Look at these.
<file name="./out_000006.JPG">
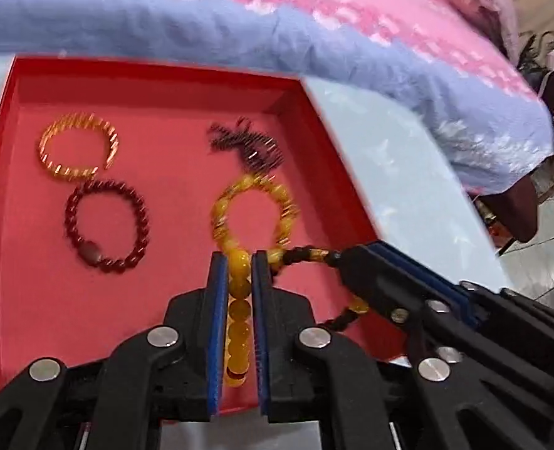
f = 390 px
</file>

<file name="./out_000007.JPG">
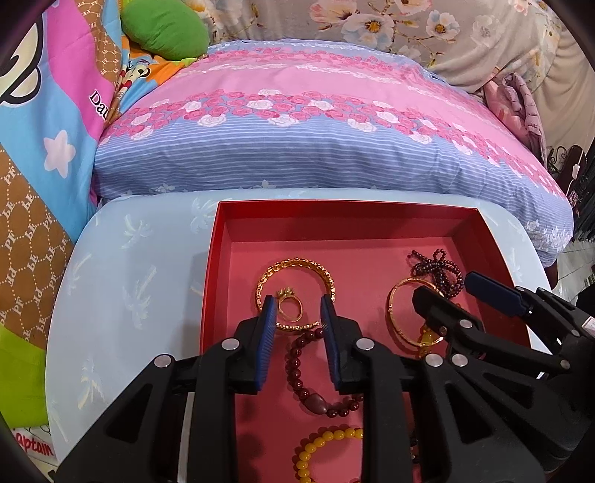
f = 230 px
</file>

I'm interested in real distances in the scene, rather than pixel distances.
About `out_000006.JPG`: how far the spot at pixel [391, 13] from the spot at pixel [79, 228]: 62.8cm.
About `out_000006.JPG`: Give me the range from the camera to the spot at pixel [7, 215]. 20.2cm.
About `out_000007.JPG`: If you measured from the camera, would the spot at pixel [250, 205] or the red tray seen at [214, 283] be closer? The red tray seen at [214, 283].
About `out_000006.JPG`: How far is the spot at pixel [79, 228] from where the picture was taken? 22.2cm.
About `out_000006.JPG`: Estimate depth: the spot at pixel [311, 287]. 27.1cm.
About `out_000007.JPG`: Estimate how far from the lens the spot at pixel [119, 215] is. 20.7cm.
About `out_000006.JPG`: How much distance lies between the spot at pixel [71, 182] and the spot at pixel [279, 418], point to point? 22.3cm.
